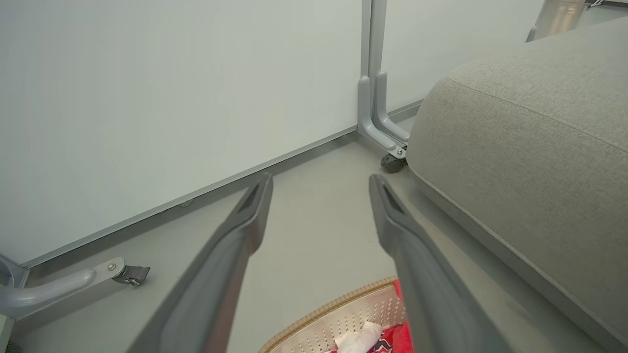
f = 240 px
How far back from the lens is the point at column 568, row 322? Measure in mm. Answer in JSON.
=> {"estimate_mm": 400}
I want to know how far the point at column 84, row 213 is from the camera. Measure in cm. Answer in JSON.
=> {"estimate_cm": 50.6}
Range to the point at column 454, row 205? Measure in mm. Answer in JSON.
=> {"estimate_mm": 487}
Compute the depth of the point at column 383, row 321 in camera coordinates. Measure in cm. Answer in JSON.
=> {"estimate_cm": 38.8}
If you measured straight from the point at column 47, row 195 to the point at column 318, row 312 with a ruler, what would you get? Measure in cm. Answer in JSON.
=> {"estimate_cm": 57.3}
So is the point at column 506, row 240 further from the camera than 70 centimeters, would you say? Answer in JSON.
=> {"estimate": false}
